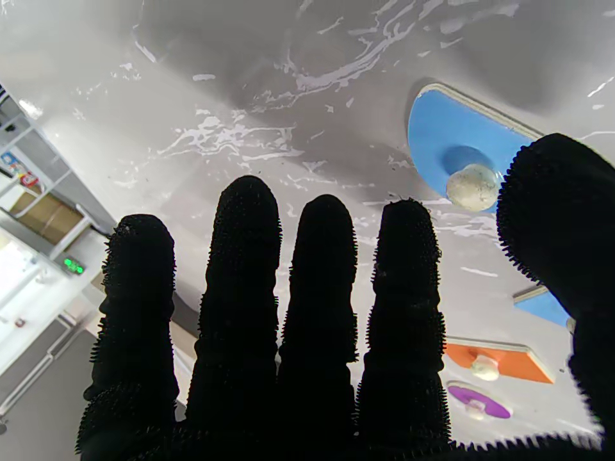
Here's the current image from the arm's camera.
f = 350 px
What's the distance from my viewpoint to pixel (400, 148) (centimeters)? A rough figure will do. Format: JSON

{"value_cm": 12}

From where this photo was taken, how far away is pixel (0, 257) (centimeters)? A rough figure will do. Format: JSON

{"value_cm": 307}

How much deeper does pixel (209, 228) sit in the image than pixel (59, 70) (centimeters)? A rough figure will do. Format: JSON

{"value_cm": 7}

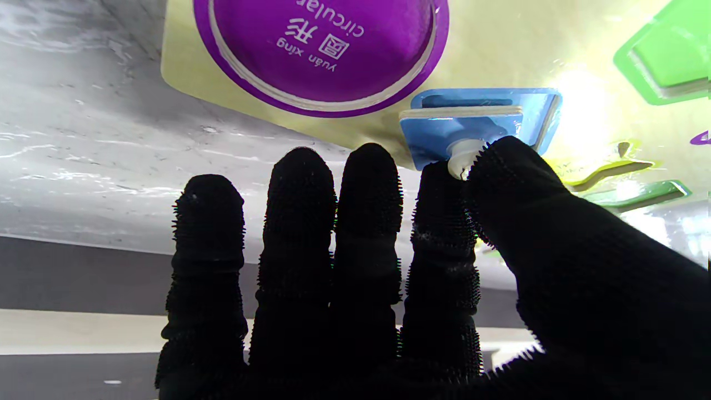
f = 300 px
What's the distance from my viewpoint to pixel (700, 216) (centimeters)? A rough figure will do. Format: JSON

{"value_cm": 19}

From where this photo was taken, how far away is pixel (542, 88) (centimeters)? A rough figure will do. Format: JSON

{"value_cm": 8}

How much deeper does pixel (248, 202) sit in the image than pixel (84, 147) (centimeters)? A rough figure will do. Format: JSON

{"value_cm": 6}

